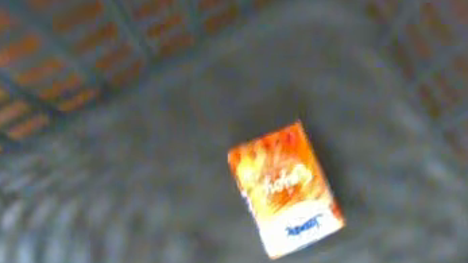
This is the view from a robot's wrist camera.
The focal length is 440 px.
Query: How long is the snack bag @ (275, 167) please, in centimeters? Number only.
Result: 7.3
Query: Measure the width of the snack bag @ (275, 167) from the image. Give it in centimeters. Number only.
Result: 5.1
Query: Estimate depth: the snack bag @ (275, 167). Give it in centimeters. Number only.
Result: 27.7
